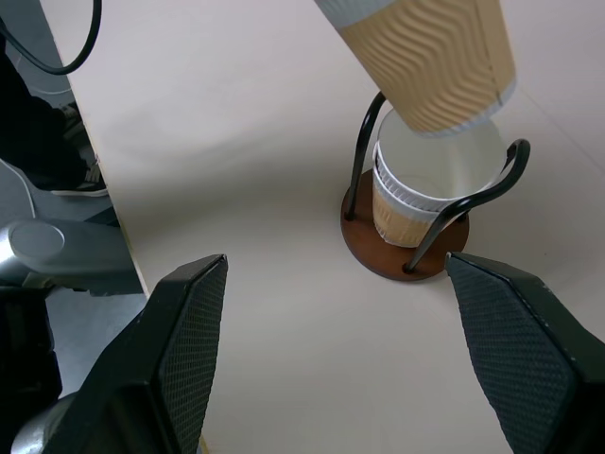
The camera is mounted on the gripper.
How far into the scene is the point at <418, 16>, counting from the camera, in millimeters?

~138 millimetres

Is the point at <488, 296> out past 60 millimetres from the camera?

Yes

Let me know whether the point at <449, 117> is farther from the camera than 300 millimetres.

No

From this vantage point, how far off is the point at <390, 98>, in millimeters?

~177 millimetres

Checking: how far is the point at <488, 296> from the point at <22, 419>, in millimeters?

~452 millimetres

Straight-line distance, the point at <379, 310> to the point at <390, 98>, in millimeters?

~182 millimetres

Farther one, the point at <247, 61> or the point at <379, 310>?

The point at <247, 61>

Distance of the point at <22, 419> from the lens, in millimeters?

~361 millimetres

